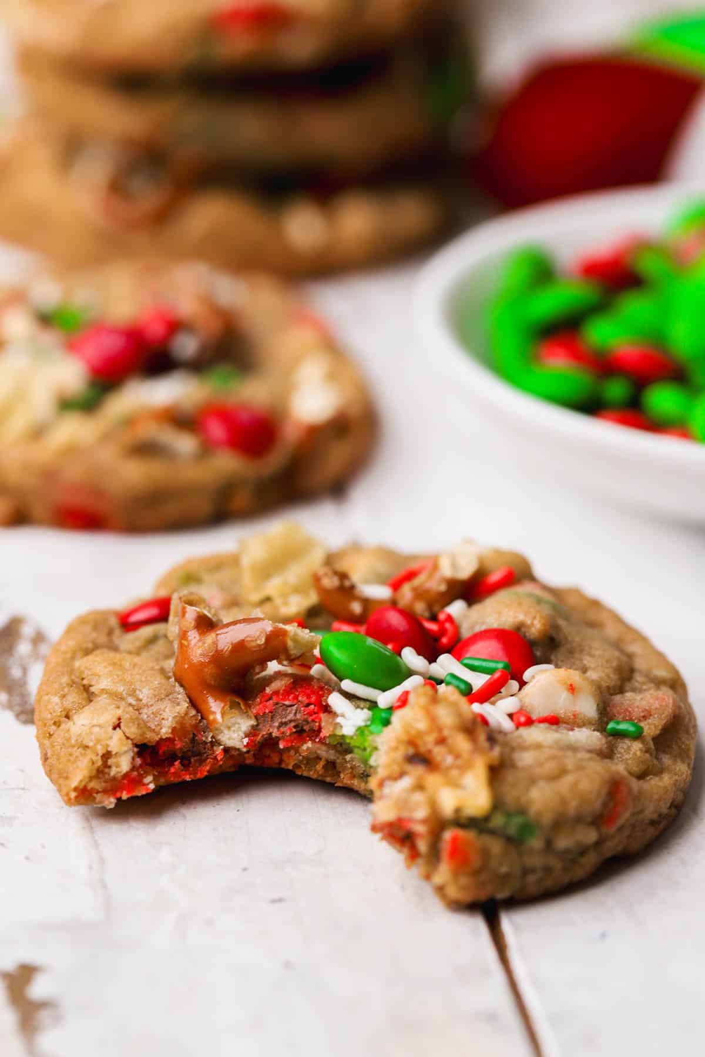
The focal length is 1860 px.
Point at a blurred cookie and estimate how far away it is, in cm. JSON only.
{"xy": [260, 113], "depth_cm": 36.4}
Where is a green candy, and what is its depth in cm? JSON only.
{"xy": [557, 385], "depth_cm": 28.9}
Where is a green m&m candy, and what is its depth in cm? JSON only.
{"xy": [362, 660], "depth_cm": 22.8}
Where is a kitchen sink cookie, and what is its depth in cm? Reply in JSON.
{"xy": [385, 704], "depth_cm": 22.7}
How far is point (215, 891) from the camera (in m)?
0.223
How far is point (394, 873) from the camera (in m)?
0.226
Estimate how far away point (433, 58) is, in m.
0.397
